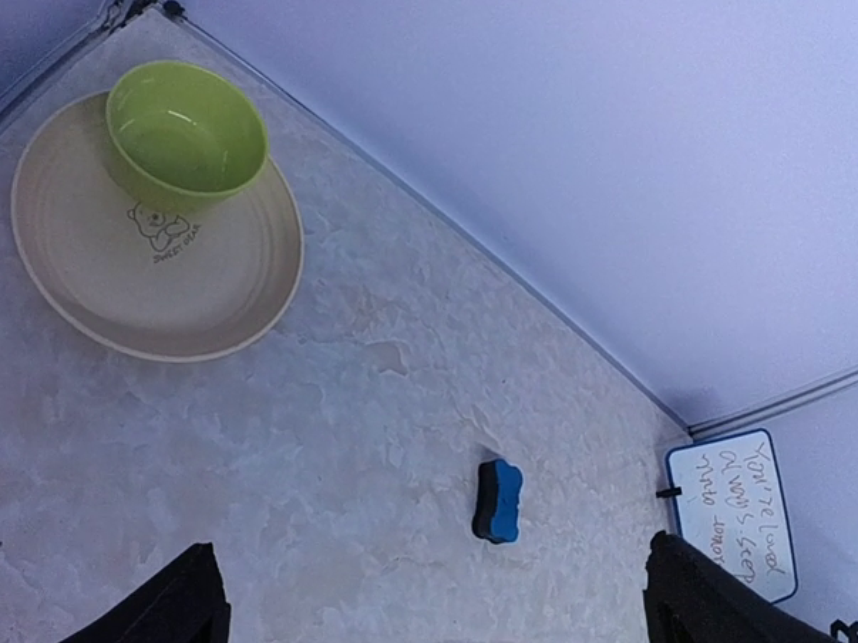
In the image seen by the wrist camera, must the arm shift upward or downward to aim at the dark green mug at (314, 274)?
Not in view

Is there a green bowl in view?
Yes

